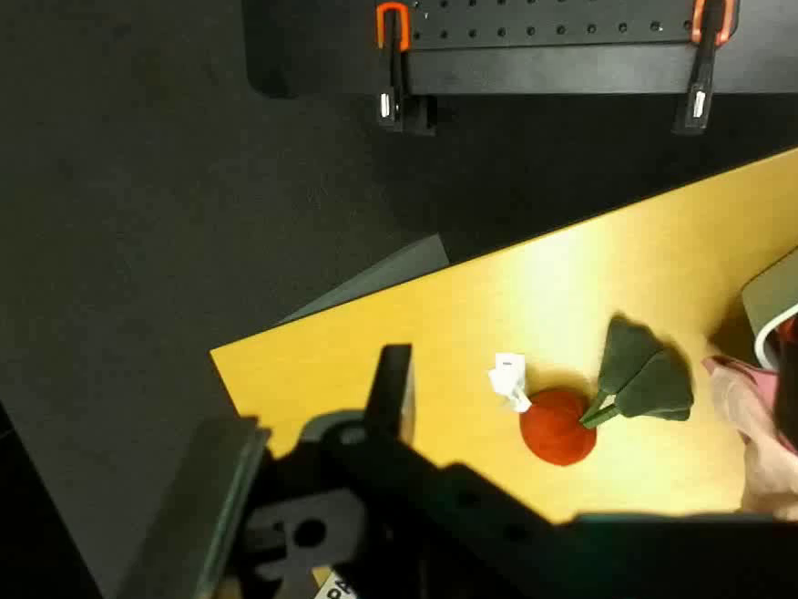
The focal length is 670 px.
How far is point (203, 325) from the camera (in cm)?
176.5
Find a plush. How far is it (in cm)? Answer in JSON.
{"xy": [558, 429], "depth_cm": 72.0}
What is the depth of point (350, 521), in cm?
10.3
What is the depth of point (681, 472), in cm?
74.5
